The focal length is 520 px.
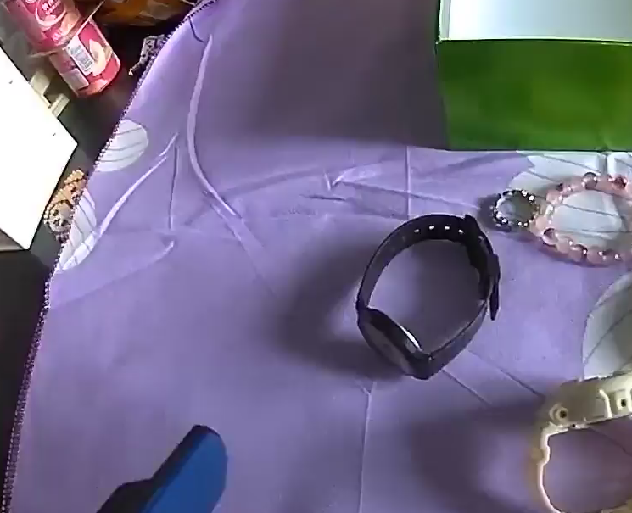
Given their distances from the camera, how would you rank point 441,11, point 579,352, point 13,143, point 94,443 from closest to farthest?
point 579,352, point 441,11, point 94,443, point 13,143

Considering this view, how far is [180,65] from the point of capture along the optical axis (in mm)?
385

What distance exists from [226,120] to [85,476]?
227 millimetres

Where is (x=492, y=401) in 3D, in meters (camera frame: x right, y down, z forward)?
(0.069, 0.059, 0.195)

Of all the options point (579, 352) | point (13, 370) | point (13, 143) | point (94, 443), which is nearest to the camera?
point (579, 352)

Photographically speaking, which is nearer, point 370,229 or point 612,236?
point 612,236

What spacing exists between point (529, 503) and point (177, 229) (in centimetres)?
22.9

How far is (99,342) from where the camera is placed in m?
0.27

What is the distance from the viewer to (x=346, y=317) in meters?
0.23

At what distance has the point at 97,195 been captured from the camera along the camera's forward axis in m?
0.33

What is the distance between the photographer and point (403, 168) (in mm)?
265

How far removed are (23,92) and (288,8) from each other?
0.21 m

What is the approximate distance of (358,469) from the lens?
0.648 feet

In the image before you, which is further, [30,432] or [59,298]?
[59,298]

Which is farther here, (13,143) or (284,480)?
(13,143)

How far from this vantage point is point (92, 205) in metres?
0.33

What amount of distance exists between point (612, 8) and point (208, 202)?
0.973 feet

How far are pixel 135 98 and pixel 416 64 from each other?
0.22m

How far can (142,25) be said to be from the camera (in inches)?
17.16

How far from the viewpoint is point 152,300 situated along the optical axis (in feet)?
0.90

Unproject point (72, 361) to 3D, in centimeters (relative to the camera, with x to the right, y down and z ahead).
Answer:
(-14.3, 5.7, 27.4)

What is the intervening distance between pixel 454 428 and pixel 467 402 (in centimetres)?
1.2

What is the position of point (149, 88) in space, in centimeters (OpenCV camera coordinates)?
(-13.5, -12.9, 38.2)
